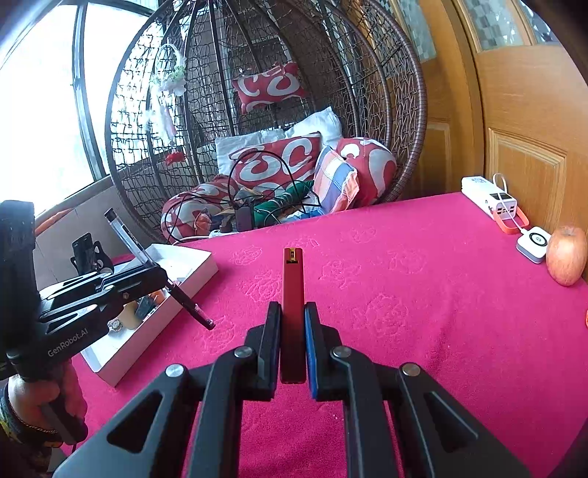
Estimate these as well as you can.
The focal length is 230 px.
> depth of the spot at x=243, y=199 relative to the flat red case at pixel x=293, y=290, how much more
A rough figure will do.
~0.66 m
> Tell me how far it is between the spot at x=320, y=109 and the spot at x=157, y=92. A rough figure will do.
~0.68 m
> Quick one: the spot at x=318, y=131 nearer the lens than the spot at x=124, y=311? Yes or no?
No
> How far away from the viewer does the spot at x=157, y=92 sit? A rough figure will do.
~0.53 m
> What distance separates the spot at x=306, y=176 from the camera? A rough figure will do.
~0.81 m
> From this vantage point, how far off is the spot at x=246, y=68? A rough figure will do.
~0.78 m
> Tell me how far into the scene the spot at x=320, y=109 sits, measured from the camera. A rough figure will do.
~0.87 m
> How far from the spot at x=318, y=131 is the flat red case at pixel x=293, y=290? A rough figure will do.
~0.88 m
